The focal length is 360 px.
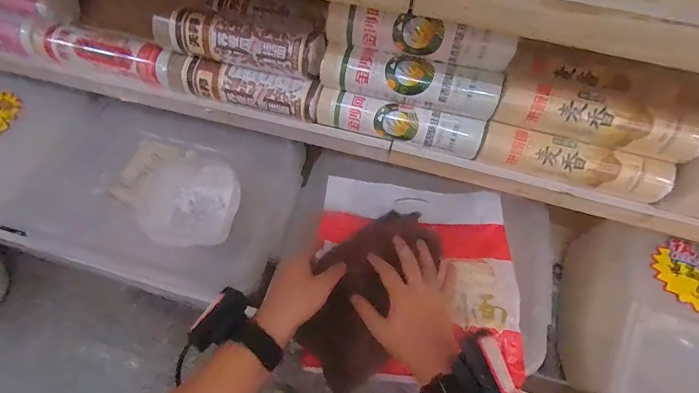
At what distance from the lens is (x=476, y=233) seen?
1.888ft

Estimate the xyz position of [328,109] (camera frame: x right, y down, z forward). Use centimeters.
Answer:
(-3.2, -13.2, 55.1)

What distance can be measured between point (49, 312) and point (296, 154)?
51.53 inches

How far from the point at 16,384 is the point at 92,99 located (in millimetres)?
1275

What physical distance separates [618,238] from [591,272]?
100 millimetres

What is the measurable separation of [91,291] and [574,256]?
1.628 metres

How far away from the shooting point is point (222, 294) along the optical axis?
1.392ft

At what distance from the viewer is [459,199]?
0.611 m

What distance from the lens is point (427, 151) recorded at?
53.4 centimetres

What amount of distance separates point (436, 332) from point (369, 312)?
8.2 centimetres

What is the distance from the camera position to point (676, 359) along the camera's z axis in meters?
0.556

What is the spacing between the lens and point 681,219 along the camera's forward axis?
49.1cm

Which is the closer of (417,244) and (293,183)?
(417,244)

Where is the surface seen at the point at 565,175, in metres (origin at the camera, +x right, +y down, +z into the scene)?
(0.294, -0.028, 0.496)

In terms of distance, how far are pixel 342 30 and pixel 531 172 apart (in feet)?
1.057

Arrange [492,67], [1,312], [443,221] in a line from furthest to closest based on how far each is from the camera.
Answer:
[1,312], [443,221], [492,67]

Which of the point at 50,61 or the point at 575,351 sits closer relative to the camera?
the point at 50,61

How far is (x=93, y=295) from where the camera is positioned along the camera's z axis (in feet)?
4.634

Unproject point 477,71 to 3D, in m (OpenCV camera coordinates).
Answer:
(0.164, -0.160, 0.466)

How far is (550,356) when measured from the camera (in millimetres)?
787

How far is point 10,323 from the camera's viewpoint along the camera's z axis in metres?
1.293

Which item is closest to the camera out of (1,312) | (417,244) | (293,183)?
(417,244)

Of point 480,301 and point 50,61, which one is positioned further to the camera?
point 50,61
